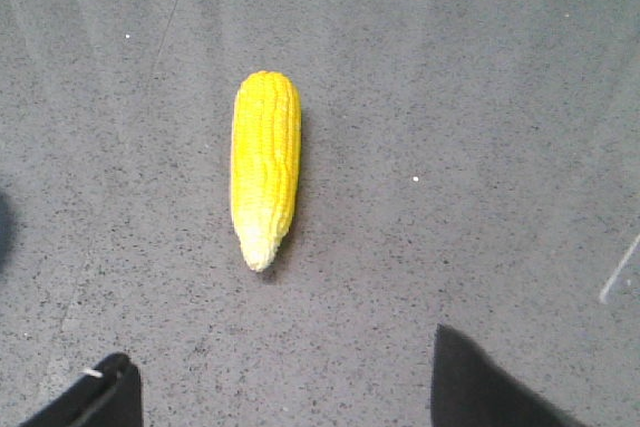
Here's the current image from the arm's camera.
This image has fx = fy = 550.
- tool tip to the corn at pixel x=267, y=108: 12.1 inches
